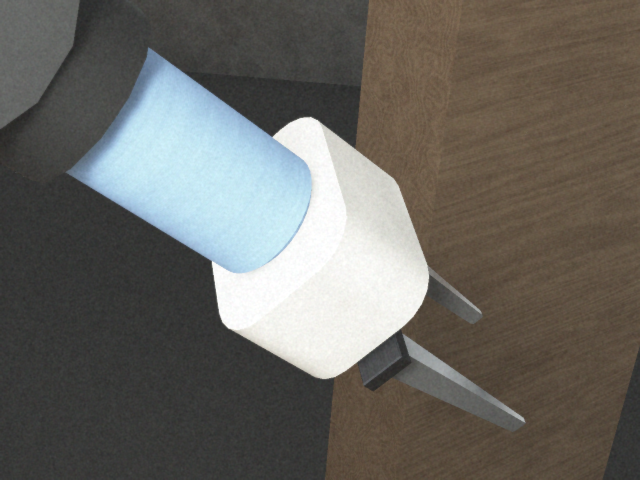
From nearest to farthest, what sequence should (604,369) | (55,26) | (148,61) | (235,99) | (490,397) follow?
(55,26), (148,61), (490,397), (604,369), (235,99)

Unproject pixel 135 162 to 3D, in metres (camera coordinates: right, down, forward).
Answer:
(-0.054, -0.023, 0.317)

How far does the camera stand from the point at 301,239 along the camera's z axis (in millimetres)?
350

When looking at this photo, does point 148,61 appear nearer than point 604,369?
Yes

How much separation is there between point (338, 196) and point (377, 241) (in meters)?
0.02

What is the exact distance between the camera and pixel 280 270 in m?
0.35

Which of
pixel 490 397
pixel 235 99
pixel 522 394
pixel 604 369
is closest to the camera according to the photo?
pixel 490 397

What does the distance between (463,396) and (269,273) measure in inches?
3.70

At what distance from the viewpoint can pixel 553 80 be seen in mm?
1136

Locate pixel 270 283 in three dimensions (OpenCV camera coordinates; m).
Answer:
(-0.016, 0.014, 0.351)

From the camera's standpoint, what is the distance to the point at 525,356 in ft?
4.47

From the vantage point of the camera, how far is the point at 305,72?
317.9cm

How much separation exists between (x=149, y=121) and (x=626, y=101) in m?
1.00

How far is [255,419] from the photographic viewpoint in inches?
75.42

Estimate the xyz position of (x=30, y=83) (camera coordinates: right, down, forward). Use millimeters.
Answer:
(-76, -41, 282)

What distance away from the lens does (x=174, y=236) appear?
13.69 inches

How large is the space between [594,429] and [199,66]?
195.9cm

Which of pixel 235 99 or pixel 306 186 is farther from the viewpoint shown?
pixel 235 99

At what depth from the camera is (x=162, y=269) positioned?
2301 mm

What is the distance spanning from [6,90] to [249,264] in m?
0.10

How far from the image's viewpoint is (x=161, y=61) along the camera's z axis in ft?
1.06

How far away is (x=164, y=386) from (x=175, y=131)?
1702mm

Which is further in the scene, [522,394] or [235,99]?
[235,99]
